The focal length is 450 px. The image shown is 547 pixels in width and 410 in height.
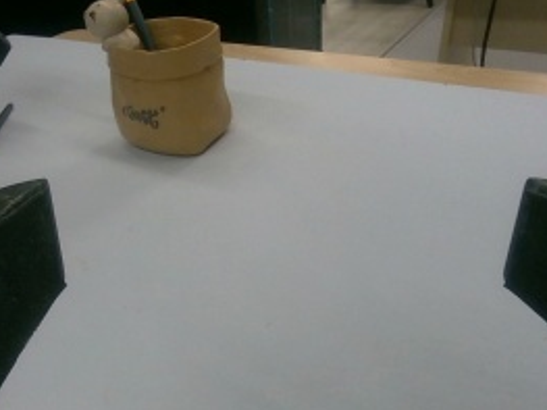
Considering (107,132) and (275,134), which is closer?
(275,134)

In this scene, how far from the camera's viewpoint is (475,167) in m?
0.282

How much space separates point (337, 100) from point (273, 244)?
0.183m

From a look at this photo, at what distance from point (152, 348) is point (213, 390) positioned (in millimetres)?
34

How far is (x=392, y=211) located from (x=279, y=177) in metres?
0.074

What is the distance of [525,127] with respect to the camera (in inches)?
12.42

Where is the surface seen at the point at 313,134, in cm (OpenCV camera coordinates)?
(2.8, -5.2, 33.4)

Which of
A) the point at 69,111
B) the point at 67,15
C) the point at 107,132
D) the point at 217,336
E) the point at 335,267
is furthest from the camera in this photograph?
the point at 67,15

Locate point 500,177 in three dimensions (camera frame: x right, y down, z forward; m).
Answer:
(0.132, -0.016, 0.270)

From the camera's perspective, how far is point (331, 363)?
0.588 ft

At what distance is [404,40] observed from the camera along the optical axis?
101.66 inches

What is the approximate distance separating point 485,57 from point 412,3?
1.917 m

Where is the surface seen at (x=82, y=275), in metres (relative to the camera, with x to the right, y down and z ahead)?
(-0.099, 0.037, 0.229)

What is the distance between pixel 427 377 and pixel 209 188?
168 millimetres

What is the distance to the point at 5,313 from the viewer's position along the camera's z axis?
0.231 ft

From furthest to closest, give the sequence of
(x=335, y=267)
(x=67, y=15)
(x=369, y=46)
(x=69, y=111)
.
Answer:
1. (x=369, y=46)
2. (x=67, y=15)
3. (x=69, y=111)
4. (x=335, y=267)

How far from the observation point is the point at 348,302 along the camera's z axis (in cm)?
20.3

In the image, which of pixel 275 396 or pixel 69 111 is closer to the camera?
pixel 275 396

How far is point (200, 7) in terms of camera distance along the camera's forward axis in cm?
149.4

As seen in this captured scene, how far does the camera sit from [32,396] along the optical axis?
0.175 m

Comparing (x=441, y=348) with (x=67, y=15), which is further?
(x=67, y=15)

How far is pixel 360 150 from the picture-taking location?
1.013 feet
